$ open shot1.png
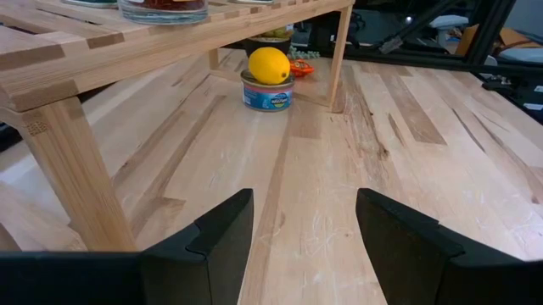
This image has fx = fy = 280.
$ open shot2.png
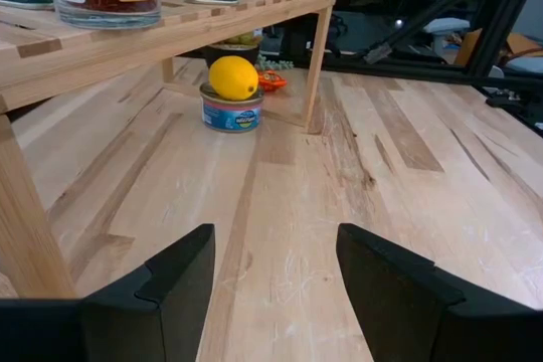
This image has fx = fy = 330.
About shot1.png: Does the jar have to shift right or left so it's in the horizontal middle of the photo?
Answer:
right
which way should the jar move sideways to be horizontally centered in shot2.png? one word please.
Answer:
right
